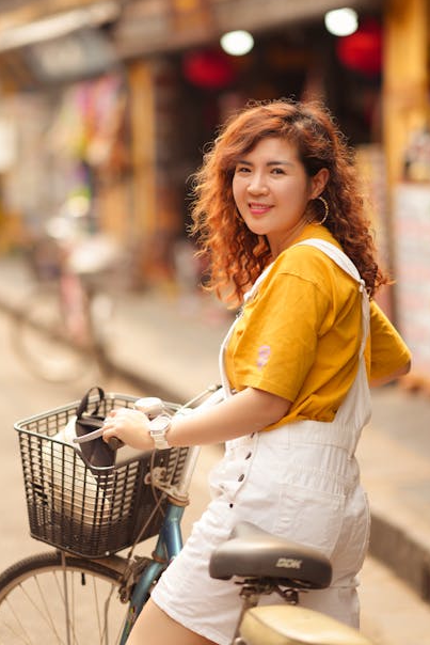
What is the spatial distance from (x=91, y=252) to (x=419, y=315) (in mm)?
2911

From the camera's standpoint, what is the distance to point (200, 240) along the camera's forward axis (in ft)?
12.0

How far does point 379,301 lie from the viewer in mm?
9337

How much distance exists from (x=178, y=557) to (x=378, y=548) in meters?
3.22

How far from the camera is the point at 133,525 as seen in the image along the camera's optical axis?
10.3 ft

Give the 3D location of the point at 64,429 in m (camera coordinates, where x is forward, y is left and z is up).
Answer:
(3.17, 0.36, -0.26)

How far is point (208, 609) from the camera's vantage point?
2.93 metres

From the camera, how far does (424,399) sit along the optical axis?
891 cm

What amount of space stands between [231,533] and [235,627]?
21 centimetres

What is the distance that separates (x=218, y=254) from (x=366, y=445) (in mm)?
4414

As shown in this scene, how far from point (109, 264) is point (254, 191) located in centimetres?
761

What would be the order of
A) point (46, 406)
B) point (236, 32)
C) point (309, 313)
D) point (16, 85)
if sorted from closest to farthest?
point (309, 313) → point (46, 406) → point (236, 32) → point (16, 85)

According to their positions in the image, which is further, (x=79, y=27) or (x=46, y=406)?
(x=79, y=27)

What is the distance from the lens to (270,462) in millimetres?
2876

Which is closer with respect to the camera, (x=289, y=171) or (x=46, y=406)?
(x=289, y=171)

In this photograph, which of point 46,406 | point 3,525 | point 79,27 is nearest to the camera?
point 3,525

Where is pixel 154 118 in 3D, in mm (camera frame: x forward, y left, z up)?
(15752, 720, 2419)

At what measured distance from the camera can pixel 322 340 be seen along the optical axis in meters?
2.89

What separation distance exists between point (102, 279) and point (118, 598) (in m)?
7.31

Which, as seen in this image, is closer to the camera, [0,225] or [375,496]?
[375,496]

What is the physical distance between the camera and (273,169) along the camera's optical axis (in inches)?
118

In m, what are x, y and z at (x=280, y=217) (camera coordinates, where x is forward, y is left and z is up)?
(3.01, -0.15, 0.24)

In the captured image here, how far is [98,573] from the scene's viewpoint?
130 inches
